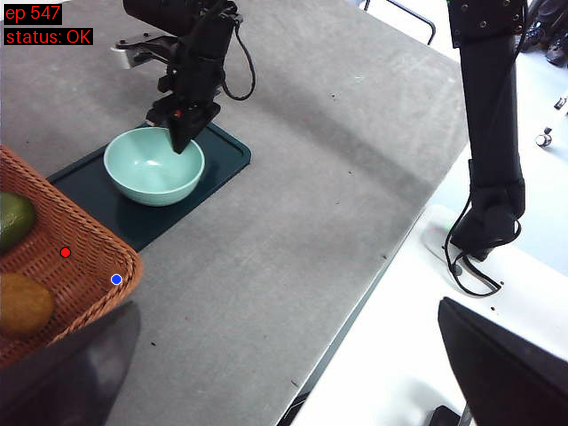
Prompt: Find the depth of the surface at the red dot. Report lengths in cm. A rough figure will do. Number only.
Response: 47

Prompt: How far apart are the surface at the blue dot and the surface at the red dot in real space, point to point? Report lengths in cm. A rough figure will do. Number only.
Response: 8

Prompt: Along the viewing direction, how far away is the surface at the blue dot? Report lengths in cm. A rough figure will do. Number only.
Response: 44

